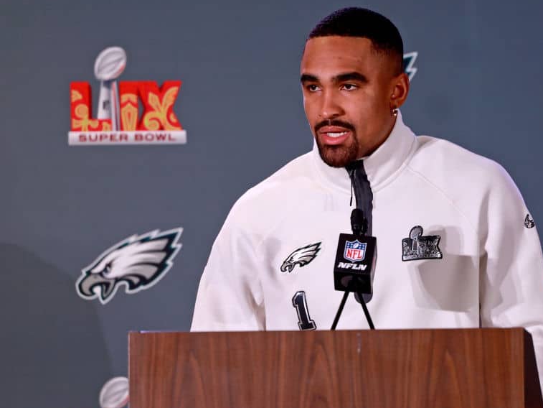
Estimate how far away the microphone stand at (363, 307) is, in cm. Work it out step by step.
Edges: (330, 328), (375, 328)
Actual span across the line of sight ≈ 6.3 cm
Apparent span = 375 - 330 = 45 px
Focal length ≈ 5710 px
Depth = focal length · actual span / apparent span = 5710 · 6.3 / 45 = 799.4 cm
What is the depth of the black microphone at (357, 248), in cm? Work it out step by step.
Edges: (360, 209), (352, 292)
Actual span across the line of sight ≈ 11.6 cm
Apparent span = √((360 - 352)² + (292 - 209)²) = 83 px
Depth = focal length · actual span / apparent span = 5710 · 11.6 / 83 = 798.0 cm
